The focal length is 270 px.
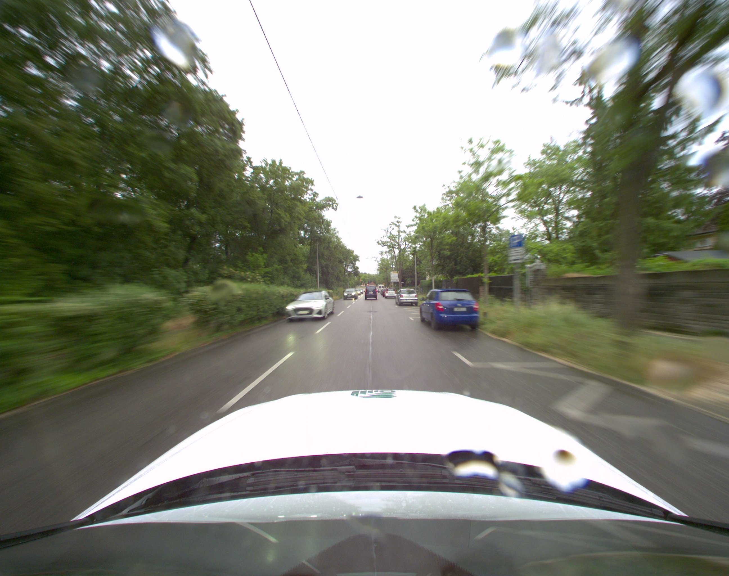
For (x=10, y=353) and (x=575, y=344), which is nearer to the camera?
(x=10, y=353)

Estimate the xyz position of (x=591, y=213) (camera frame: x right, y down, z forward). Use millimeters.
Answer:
(16865, -5459, 20737)

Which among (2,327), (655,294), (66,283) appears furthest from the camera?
(66,283)

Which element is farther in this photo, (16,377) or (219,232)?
(219,232)

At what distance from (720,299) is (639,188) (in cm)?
399

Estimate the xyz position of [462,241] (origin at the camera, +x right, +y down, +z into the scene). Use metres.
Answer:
(10.39, -4.94, 30.58)

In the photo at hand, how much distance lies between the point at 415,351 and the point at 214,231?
24391mm

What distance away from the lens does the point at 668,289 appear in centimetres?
755

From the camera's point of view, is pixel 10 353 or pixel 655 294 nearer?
pixel 10 353

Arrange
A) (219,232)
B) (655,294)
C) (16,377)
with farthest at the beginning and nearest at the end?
(219,232) > (655,294) > (16,377)

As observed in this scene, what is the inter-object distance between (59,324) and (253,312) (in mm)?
6868

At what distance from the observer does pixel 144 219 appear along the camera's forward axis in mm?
12596

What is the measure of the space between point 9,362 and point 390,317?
11.9 m

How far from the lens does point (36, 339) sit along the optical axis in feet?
13.7

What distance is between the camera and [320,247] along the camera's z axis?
5861 cm

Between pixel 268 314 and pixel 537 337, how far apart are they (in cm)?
1160

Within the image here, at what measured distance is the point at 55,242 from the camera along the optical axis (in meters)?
11.0

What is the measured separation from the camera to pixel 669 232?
54.6ft

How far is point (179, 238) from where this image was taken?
753 inches

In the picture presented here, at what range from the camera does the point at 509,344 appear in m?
7.07

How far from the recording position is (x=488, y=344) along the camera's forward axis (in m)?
7.25

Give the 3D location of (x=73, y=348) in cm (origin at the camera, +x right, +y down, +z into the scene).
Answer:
(-526, 108, 485)

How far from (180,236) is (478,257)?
27233 mm
